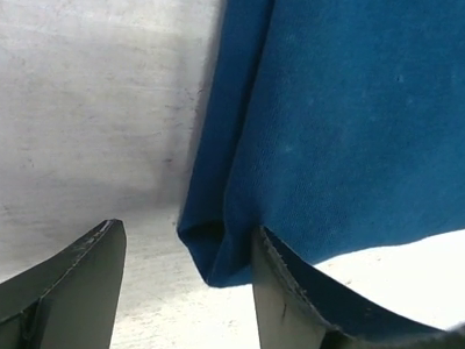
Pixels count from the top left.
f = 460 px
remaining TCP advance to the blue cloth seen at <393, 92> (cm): 5.1
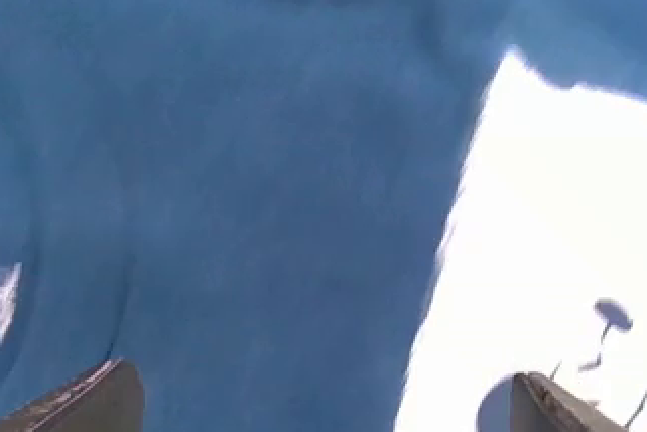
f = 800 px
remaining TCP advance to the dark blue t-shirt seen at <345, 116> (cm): 8.8
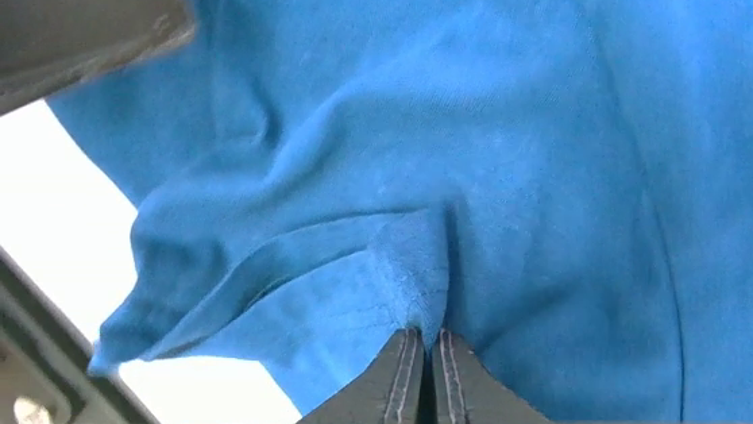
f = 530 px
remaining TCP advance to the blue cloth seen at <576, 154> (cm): 2.3
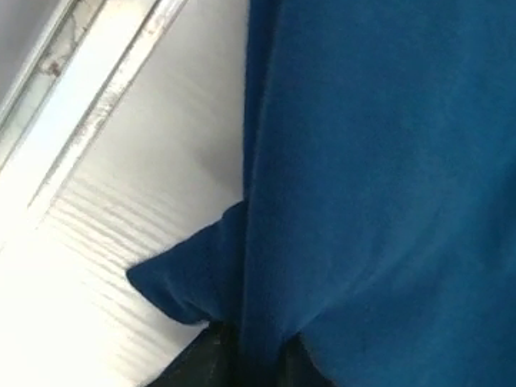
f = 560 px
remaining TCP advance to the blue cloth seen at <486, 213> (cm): 4.7
